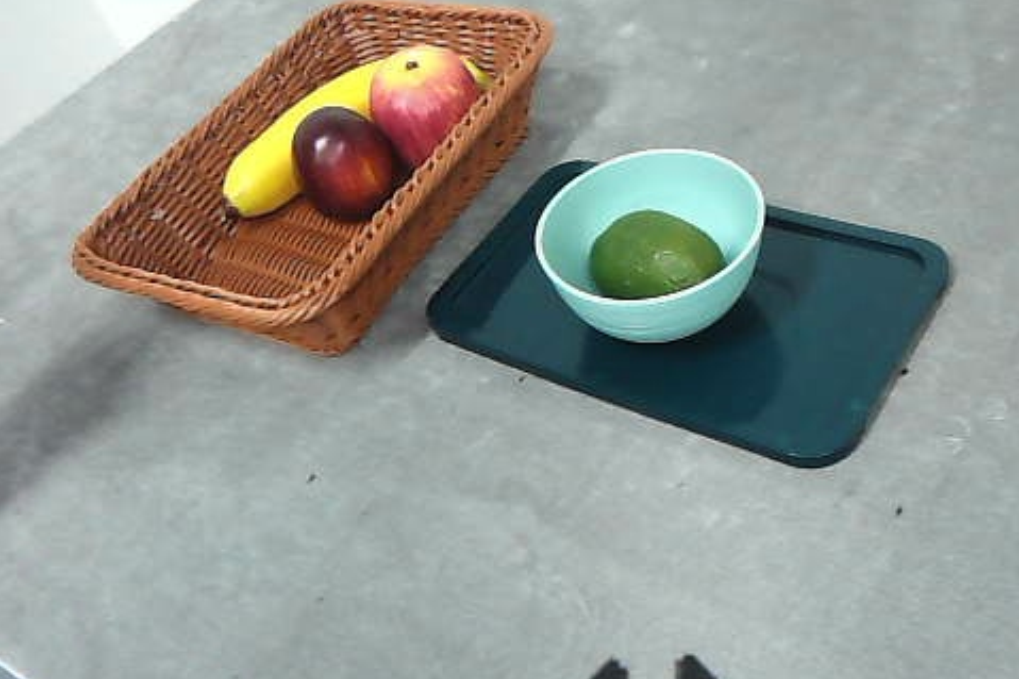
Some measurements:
the green avocado aperture needed	0.063 meters.
distance from camera to the green avocado	0.490 meters.
nearest to cam (the wicker basket|the dark tray)	The dark tray.
